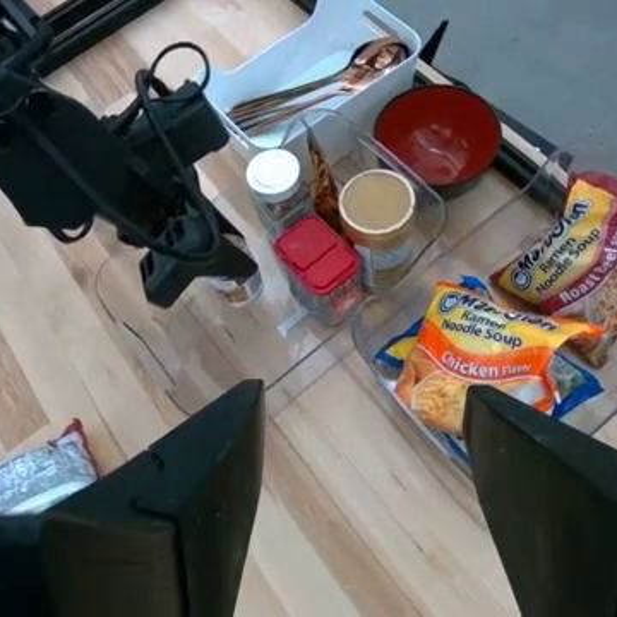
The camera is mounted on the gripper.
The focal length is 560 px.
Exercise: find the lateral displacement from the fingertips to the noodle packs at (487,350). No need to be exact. 109 millimetres to the right
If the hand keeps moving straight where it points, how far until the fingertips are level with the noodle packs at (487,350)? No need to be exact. 260 millimetres
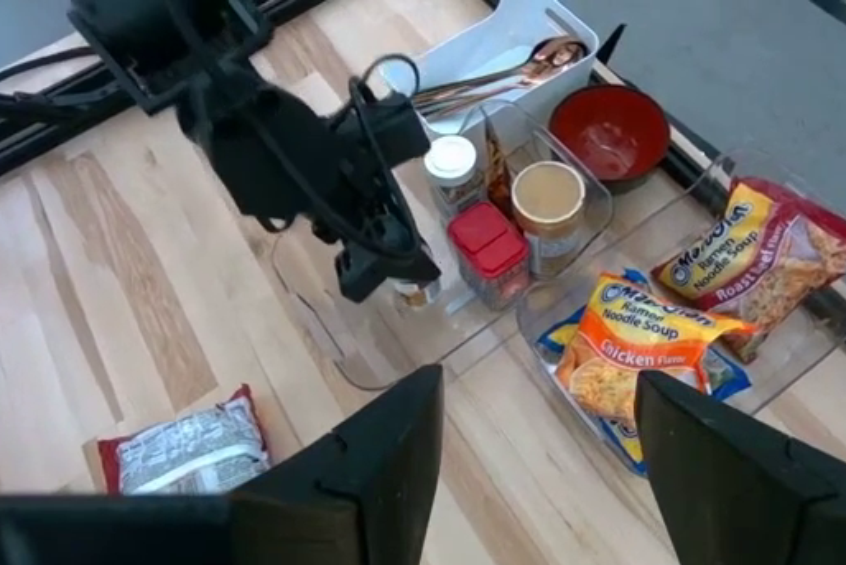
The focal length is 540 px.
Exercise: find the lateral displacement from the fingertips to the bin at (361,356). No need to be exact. 137 millimetres to the left
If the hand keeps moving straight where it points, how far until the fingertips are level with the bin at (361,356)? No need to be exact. 364 millimetres
